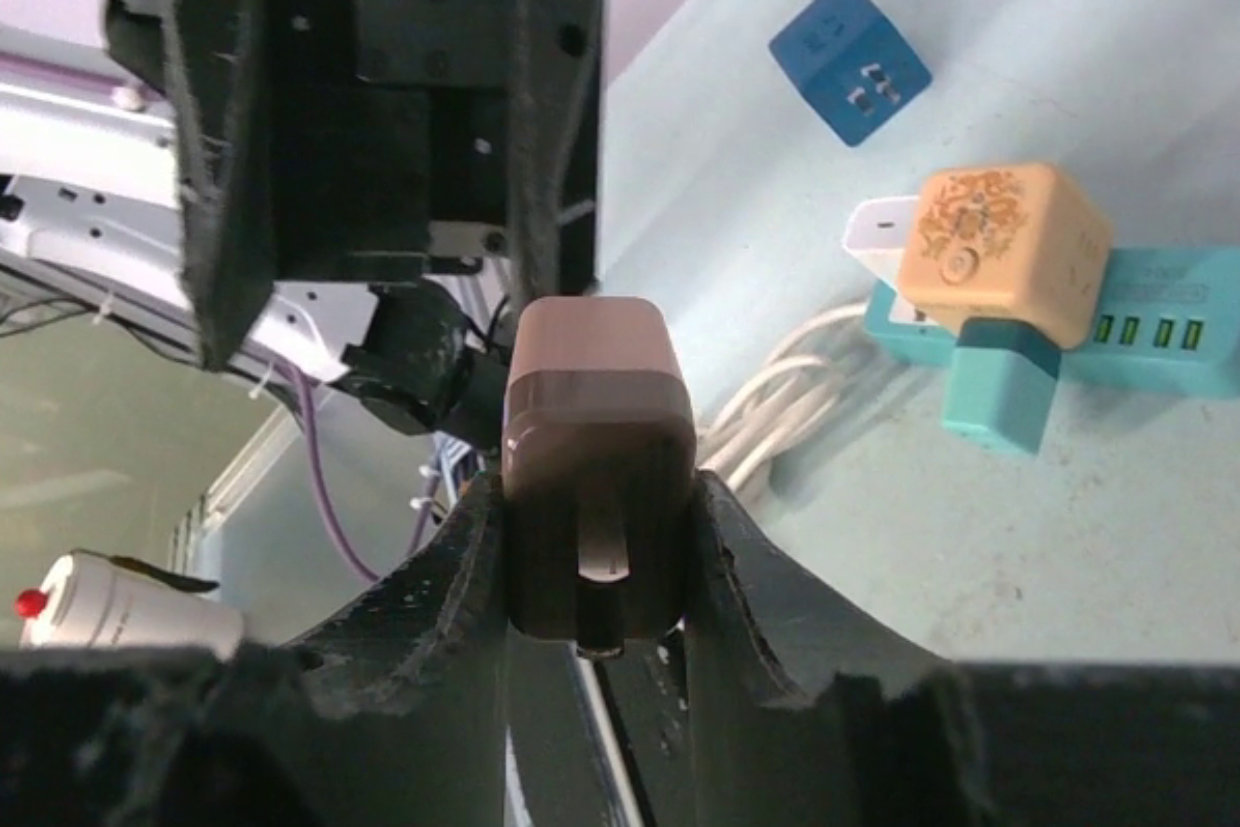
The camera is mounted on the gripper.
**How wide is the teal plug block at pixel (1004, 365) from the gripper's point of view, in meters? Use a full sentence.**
The physical width of the teal plug block at pixel (1004, 365) comes out to 0.041 meters.

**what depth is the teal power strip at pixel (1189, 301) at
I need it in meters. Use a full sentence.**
In camera coordinates, the teal power strip at pixel (1189, 301) has a depth of 0.329 meters.

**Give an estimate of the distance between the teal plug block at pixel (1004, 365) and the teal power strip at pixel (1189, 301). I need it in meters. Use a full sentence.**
A string stretched from the teal plug block at pixel (1004, 365) to the teal power strip at pixel (1189, 301) would measure 0.074 meters.

